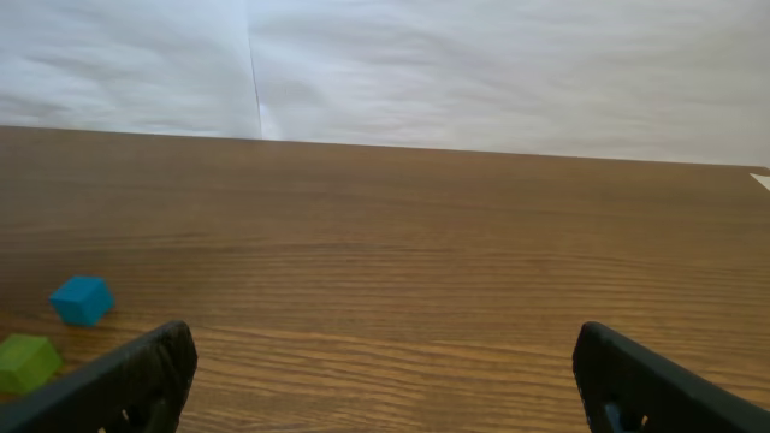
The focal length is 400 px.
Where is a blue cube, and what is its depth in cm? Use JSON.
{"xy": [83, 298], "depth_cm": 30.4}
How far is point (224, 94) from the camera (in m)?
0.609
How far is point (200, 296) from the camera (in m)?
0.346
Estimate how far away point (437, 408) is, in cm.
26.2
